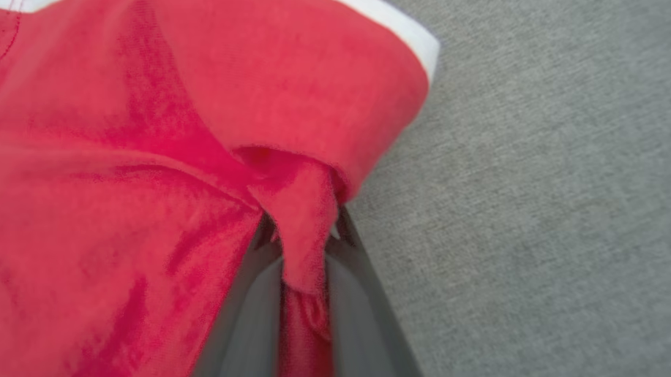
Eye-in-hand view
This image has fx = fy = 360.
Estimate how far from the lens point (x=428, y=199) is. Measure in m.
0.116 metres
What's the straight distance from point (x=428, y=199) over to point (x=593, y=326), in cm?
5.4 centimetres
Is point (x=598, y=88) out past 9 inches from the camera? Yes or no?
No
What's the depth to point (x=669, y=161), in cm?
10.8 centimetres
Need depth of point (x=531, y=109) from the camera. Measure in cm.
11.5 centimetres
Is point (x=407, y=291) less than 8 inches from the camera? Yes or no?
Yes
